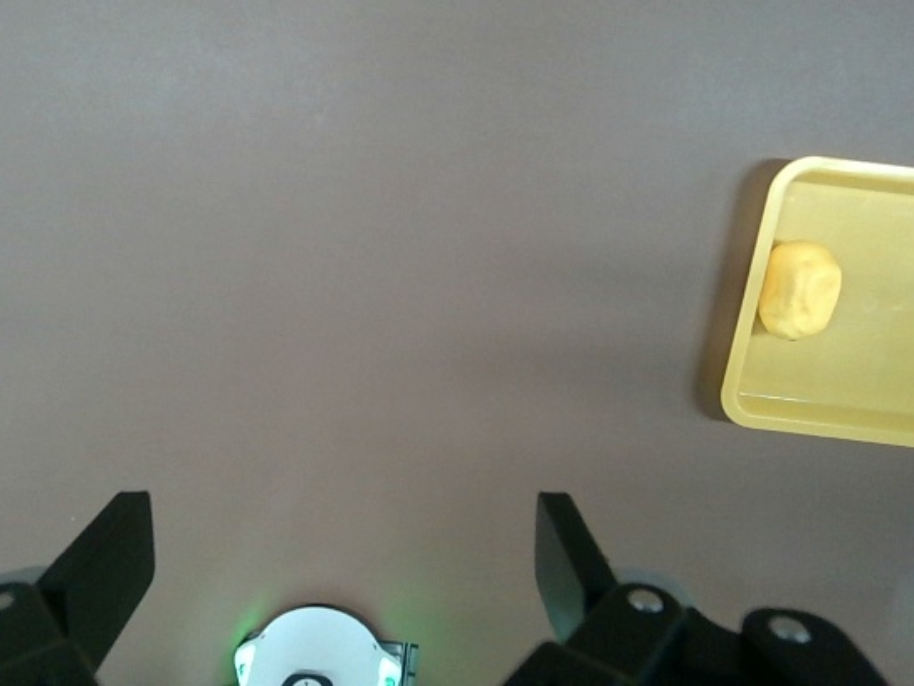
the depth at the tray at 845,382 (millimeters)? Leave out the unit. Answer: 633
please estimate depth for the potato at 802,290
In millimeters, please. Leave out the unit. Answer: 578
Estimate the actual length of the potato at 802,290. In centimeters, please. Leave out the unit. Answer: 8.9
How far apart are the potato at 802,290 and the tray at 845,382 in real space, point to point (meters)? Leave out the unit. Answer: 0.132
